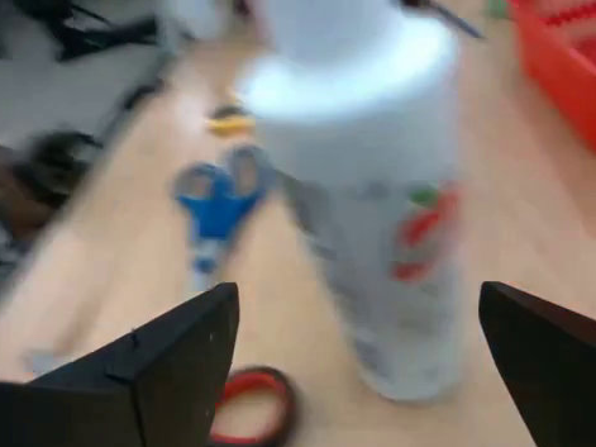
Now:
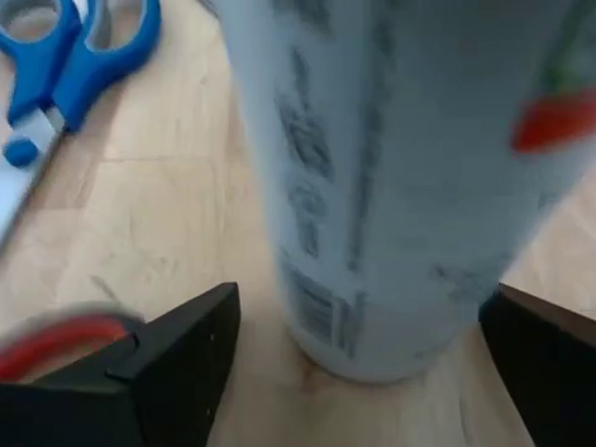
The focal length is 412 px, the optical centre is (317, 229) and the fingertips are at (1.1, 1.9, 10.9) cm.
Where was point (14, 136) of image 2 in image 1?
[200, 255]
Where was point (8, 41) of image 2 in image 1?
[189, 199]
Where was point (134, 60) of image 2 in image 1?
[255, 200]
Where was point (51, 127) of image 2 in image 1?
[218, 247]
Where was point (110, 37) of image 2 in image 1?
[240, 186]
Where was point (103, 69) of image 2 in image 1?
[239, 208]
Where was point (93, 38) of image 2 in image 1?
[231, 189]
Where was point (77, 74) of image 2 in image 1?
[227, 213]
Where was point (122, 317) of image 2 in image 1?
[266, 369]
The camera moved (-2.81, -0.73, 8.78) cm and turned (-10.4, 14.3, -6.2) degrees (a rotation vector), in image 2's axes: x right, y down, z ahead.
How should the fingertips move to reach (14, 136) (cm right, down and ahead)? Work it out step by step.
Match in image 1: (200, 255)
Lens distortion: small
With the camera's turn undone = (200, 255) rotated by (10.4, -14.3, 6.2) degrees = (78, 158)
Shift in x = 78 − 14 = 64 px
Pixels from centre = 78 − 317 = -239 px
Depth = (focal length × move right − pixels from centre × move ahead) / shift = (412 × (-2.81) − (-239) × 8.78) / 64 = (-1157.72 − (-2098.42)) / 64 = 940.7 / 64 = 14.7 cm
Right of the camera = (x − centre x) × depth / focal length = (14 − 317) × 14.7 / 412 = -10.8 cm
Down from the camera = (y − centre y) × depth / focal length = (136 − 229) × 14.7 / 412 = -3.3 cm
Offset = (right, down, depth) − fingertips = (-10.8, -3.3, 14.7) − (1.1, 1.9, 10.9) = (-11.9, -5.2, 3.8) cm
If I closed now, would that point be between the fingertips? no
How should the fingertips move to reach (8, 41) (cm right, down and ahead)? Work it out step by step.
Match in image 1: (189, 199)
Lens distortion: small
With the camera's turn undone = (189, 199) rotated by (10.4, -14.3, 6.2) degrees = (66, 91)
Shift in x = 66 − 8 = 58 px
Pixels from centre = 66 − 317 = -251 px
Depth = (focal length × move right − pixels from centre × move ahead) / shift = (412 × (-2.81) − (-251) × 8.78) / 58 = (-1157.72 − (-2203.78)) / 58 = 1046.06 / 58 = 18.0 cm
Right of the camera ≈ -13.7 cm
Down from the camera ≈ -8.3 cm
Offset = (right, down, depth) − fingertips = (-13.7, -8.3, 18.0) − (1.1, 1.9, 10.9) = (-14.8, -10.2, 7.1) cm
If I closed now, would that point be between the fingertips? no
